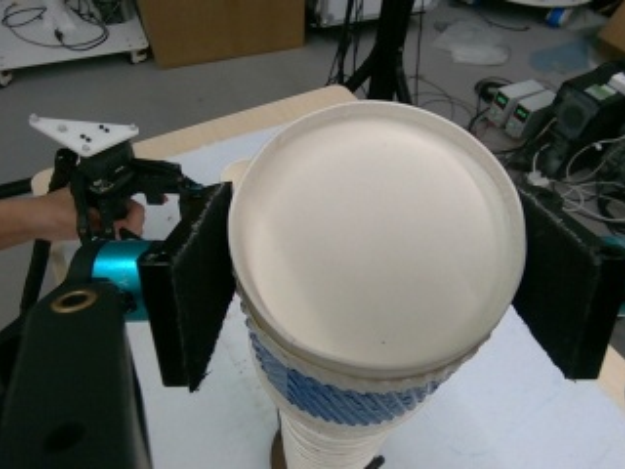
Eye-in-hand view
i need the depth for point (100, 67)
1. 4.21 m
2. 8.95 m
3. 19.06 m
4. 1.98 m

4

What's the range from the camera to point (245, 26)?
1. 1.16 m
2. 0.67 m
3. 2.00 m
4. 0.39 m

3

From this vantage point, how far off is point (446, 22)?
1. 3.69 m
2. 1.14 m
3. 2.49 m
4. 1.68 m

3

From the camera, how far is point (579, 124)?
1. 1.46 m
2. 0.35 m
3. 0.71 m

1

Can you tell how far point (571, 88) is from the camera?
1. 0.67 m
2. 1.45 m

2

